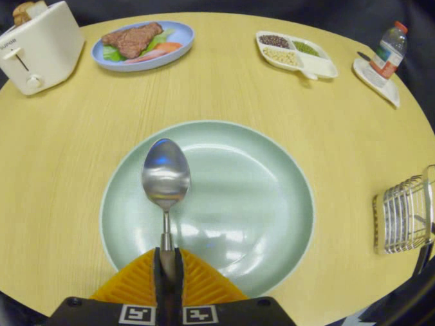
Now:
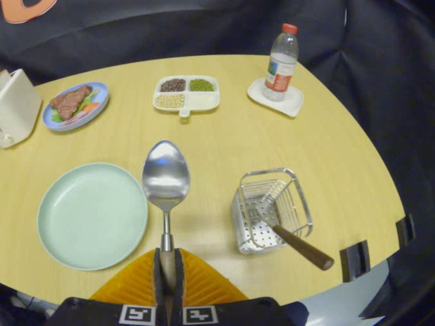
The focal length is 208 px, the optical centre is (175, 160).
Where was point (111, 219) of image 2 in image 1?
[245, 220]
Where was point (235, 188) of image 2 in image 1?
[373, 178]
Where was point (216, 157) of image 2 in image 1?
[352, 137]
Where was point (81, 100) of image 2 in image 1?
[151, 38]
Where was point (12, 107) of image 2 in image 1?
[49, 36]
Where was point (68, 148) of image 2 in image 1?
[139, 97]
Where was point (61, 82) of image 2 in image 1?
[111, 23]
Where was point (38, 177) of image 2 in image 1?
[84, 138]
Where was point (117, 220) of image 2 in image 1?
[256, 221]
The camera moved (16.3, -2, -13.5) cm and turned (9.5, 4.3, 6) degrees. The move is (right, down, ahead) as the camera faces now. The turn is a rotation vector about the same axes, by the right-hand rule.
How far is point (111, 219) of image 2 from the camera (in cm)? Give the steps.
Match in image 1: (245, 220)
Lens distortion: too large to triangulate
Depth ≈ 30.9 cm
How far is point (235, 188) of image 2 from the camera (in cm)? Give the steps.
Match in image 1: (373, 178)
Lens distortion: too large to triangulate
Depth ≈ 33.2 cm
